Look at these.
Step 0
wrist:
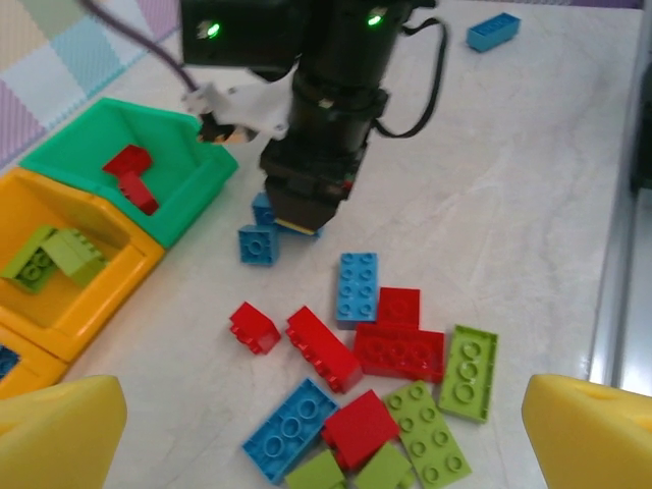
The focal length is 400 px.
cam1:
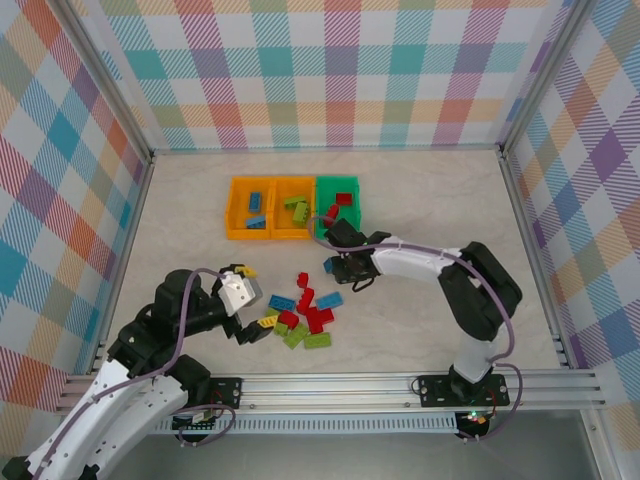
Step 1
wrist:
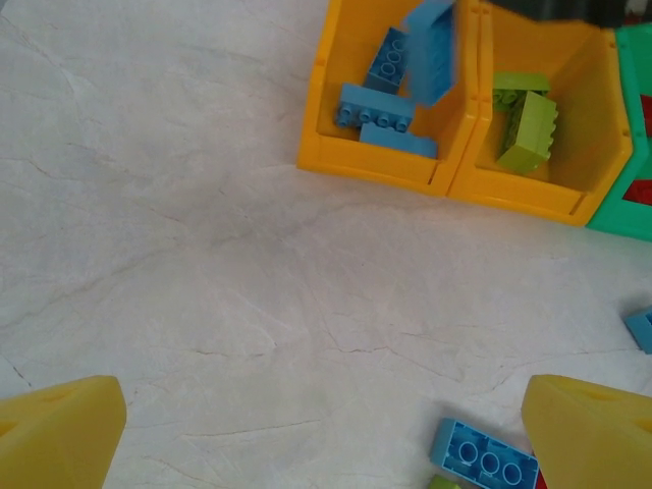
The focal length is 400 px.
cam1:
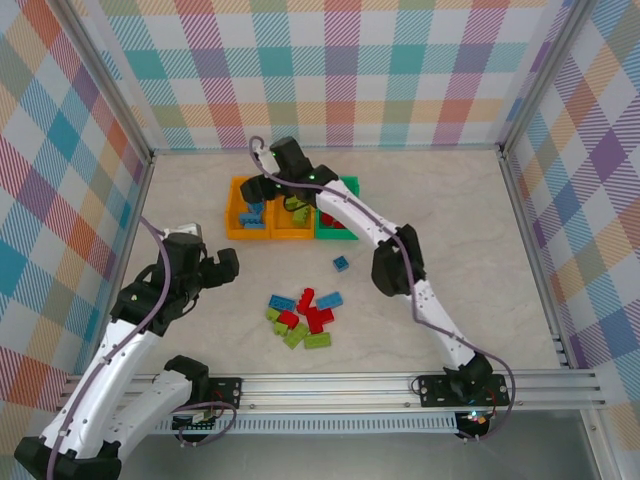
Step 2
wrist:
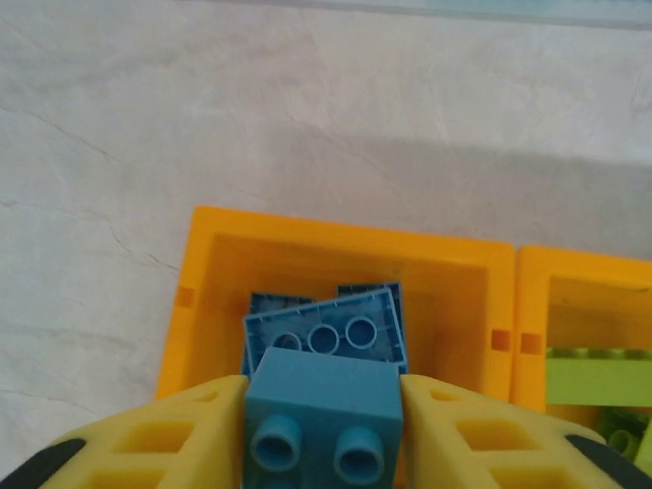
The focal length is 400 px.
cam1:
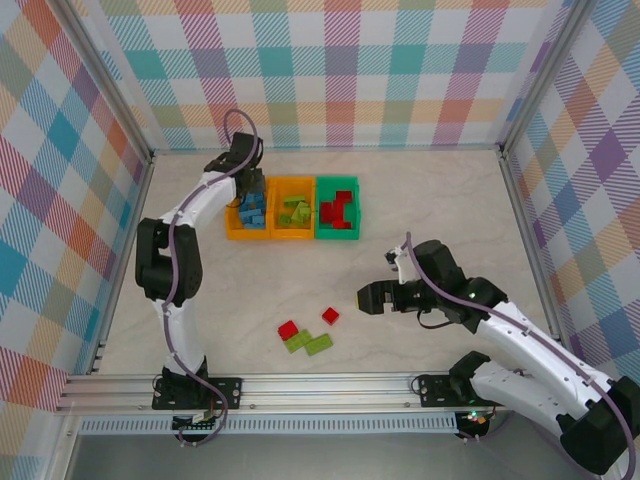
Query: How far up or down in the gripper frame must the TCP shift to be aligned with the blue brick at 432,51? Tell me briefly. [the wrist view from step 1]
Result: Estimate: 2.9 inches up.
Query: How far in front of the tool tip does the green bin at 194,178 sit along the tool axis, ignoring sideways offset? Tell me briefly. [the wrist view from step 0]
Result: 12.5 inches in the pointing direction.
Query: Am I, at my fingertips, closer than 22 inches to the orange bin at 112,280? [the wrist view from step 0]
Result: Yep
